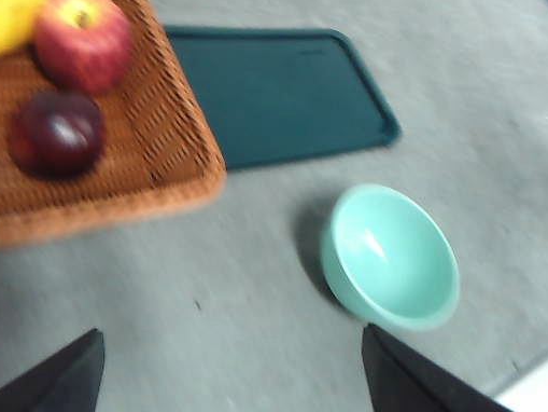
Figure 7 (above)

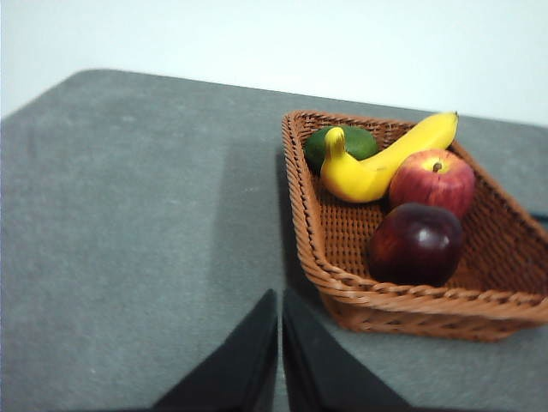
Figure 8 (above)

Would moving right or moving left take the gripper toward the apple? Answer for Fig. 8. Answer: Right
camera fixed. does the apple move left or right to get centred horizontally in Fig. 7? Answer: Right
